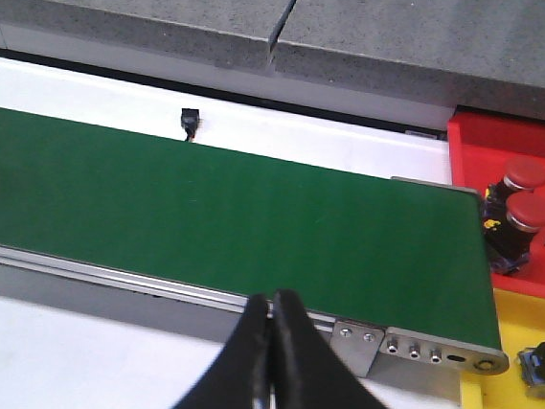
Tell me how far into the scene pixel (x=411, y=126) sits, measured from the camera.
(1) 115.6 cm (2) 58.3 cm (3) 229.1 cm
Answer: 2
Tell me how far into the scene pixel (x=524, y=127) sits, measured from the camera.
(1) 27.2 cm (2) 54.3 cm
Answer: 2
What depth does the camera see pixel (x=178, y=299) at?
(1) 50.8 cm (2) 33.8 cm (3) 76.4 cm (4) 115.0 cm
Answer: 2
